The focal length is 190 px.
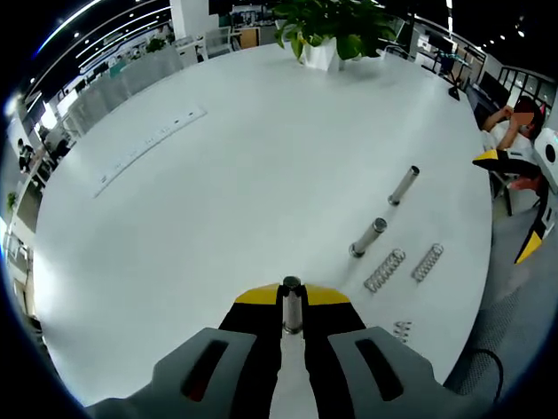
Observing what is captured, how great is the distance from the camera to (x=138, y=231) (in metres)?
0.193

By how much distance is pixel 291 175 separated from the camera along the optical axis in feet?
0.750

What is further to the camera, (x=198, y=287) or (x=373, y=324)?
(x=198, y=287)

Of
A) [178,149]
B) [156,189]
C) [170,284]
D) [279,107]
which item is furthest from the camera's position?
[279,107]

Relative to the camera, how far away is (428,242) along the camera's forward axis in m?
0.170

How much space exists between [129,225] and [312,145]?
0.944ft

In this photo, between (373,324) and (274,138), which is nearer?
(373,324)

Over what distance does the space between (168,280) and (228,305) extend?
73 mm

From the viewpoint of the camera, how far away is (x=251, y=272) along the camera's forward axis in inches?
6.63

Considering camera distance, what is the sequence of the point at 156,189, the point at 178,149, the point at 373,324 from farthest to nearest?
the point at 178,149
the point at 156,189
the point at 373,324

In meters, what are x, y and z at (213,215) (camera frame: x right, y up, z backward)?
(-0.074, -0.007, -0.203)

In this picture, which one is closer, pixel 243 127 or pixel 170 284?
pixel 170 284

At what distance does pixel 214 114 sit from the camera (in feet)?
1.064

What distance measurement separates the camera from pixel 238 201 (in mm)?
211

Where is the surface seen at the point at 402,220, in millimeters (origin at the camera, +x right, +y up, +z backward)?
(146, -14, -188)

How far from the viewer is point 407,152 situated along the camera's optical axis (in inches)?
9.90

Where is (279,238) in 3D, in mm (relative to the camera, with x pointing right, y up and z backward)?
(1, -29, -186)

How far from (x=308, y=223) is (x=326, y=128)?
0.585 ft

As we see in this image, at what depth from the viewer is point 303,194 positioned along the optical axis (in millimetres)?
212

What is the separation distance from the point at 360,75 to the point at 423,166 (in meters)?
0.444

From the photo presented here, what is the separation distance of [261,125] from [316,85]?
22.7cm

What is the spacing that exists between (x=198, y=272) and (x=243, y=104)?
0.324 metres

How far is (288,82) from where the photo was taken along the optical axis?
40.0 centimetres
